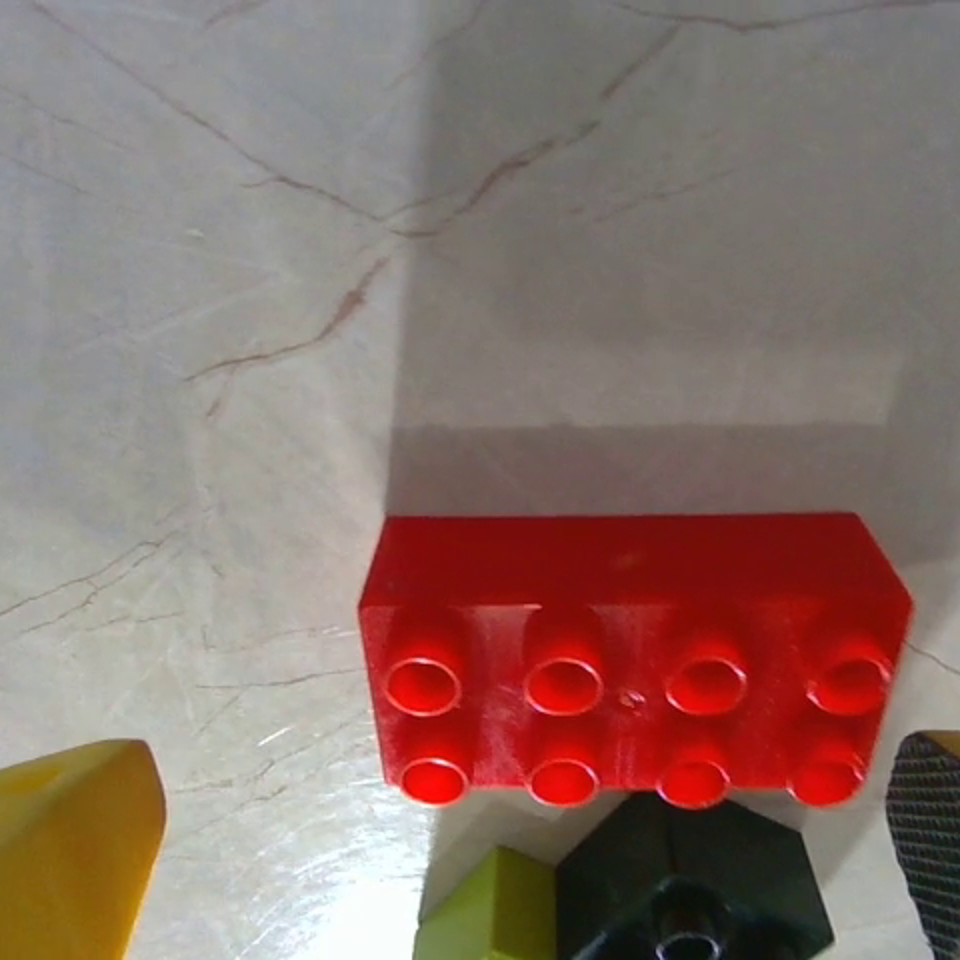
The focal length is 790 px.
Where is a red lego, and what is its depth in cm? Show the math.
Pixel: (687, 659)
Endpoints: (367, 663), (897, 660)
Size in pixels = sqrt((897 - 367)**2 + (663 - 660)**2) = 530 px
True size ~ 6.1 cm
Depth = focal length * true size / size in pixels = 790 * 6.1 / 530 = 9.1 cm
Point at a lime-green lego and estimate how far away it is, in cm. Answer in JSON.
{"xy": [499, 919], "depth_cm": 12.9}
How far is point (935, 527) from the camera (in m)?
0.105
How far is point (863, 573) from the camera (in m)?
0.092
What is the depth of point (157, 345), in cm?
9.5
